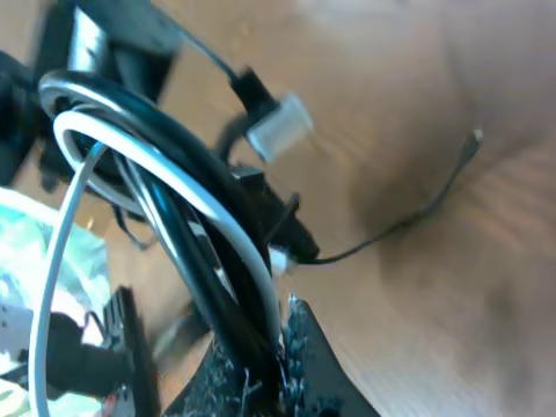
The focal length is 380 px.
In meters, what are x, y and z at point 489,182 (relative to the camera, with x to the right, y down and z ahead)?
(0.165, -0.020, 0.300)

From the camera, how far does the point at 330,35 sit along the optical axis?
0.61 meters

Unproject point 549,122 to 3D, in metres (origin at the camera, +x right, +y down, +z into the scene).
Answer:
(0.203, -0.065, 0.289)

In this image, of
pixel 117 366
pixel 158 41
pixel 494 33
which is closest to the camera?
pixel 158 41

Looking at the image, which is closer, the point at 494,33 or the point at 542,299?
the point at 542,299

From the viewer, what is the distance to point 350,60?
1.732 feet

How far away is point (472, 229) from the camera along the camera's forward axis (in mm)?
292

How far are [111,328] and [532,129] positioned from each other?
2.061 ft

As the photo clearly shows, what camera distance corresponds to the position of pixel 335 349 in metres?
0.33

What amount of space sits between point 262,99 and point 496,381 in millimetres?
230

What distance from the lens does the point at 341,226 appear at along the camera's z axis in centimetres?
38.9

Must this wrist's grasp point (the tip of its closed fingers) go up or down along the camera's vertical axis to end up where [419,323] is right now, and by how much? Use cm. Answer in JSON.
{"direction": "down", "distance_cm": 5.1}

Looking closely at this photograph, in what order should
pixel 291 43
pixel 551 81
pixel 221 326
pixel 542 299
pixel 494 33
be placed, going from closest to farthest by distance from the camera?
pixel 221 326 → pixel 542 299 → pixel 551 81 → pixel 494 33 → pixel 291 43

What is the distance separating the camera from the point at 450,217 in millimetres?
309

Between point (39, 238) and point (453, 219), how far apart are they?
1.01 metres

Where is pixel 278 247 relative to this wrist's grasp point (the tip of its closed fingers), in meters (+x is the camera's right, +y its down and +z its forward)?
(0.005, -0.005, 0.189)

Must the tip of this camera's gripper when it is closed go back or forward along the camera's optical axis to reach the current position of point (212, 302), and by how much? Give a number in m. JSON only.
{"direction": "back", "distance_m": 0.020}

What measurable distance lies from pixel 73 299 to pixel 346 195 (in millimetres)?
959

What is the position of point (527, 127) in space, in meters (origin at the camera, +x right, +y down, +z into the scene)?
(0.193, -0.062, 0.299)

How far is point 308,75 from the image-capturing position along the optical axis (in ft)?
1.95

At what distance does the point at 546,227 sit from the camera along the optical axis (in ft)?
0.84

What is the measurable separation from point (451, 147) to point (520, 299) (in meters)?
0.15

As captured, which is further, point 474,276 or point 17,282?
point 17,282

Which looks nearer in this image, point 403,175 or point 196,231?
point 196,231

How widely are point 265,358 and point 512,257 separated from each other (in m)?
0.25

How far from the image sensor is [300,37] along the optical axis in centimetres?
68.7

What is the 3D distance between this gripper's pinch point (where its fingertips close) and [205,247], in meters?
0.03
